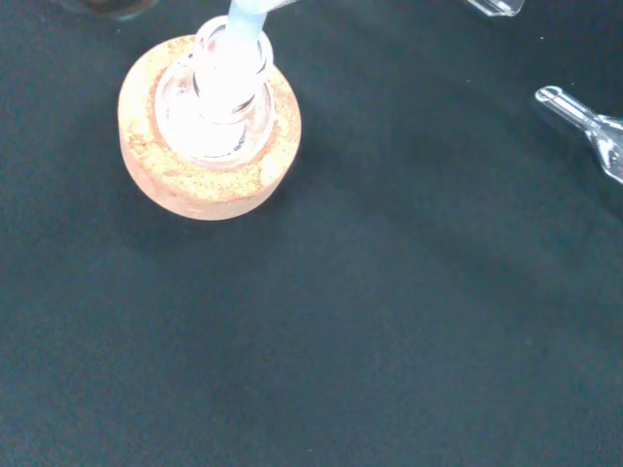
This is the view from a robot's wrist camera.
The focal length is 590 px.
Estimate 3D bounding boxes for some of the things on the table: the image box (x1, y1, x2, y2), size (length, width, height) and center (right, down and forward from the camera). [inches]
1. round cork ring: [118, 35, 302, 220], [3.0, 2.9, 1.1], [-1.8, -1.7, 10.6] in

